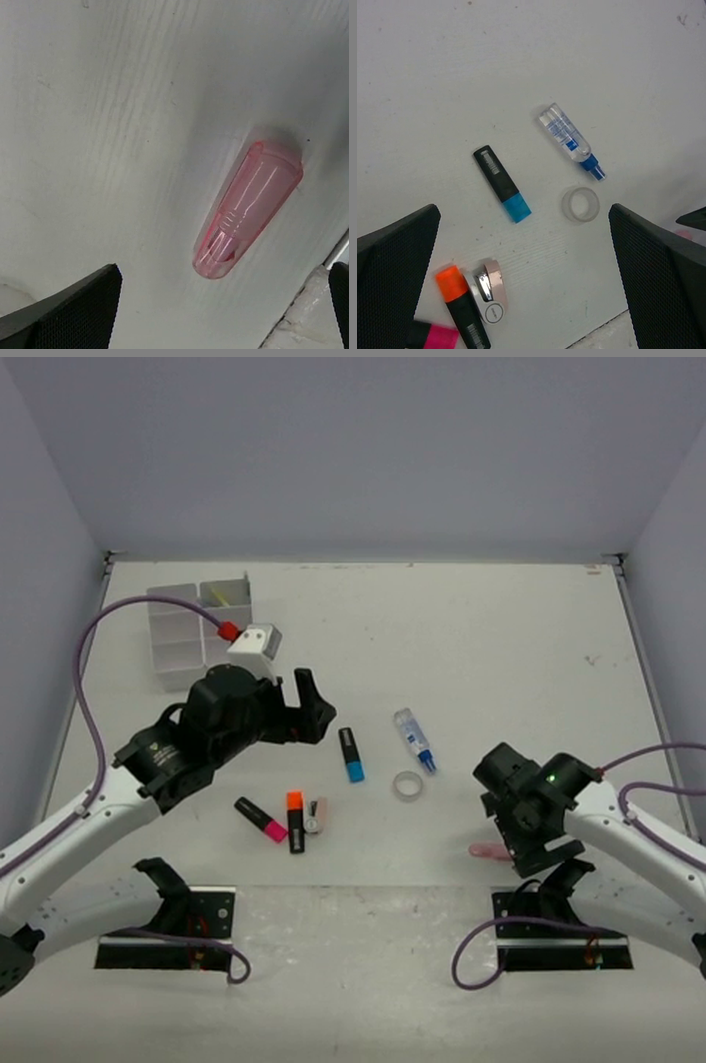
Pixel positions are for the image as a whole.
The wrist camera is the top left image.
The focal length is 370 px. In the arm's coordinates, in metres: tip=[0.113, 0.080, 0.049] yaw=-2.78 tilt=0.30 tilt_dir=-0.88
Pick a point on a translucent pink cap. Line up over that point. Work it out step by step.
Translucent pink cap: pixel (245, 209)
Where the gripper would land: (234, 216)
Offset right in the image ≈ 0.005 m
Offset up in the image ≈ 0.004 m
Image right, in the arm's axes = (cos(yaw), sin(yaw)) = (cos(-2.78), sin(-2.78)) = (-0.935, -0.354)
Image up, in the arm's axes = (-sin(yaw), cos(yaw)) = (0.354, -0.935)
Move = offset right × image right + offset up × image up = 0.005 × (-0.935, -0.354) + 0.004 × (0.354, -0.935) = (-0.003, -0.006) m
Goal = tip + move = (0.113, 0.080) + (-0.003, -0.006) = (0.110, 0.074) m
Distance to move = √((-0.003)² + (-0.006)²) = 0.007 m
Lined up already (within 0.02 m)? 0.007 < 0.02, so yes
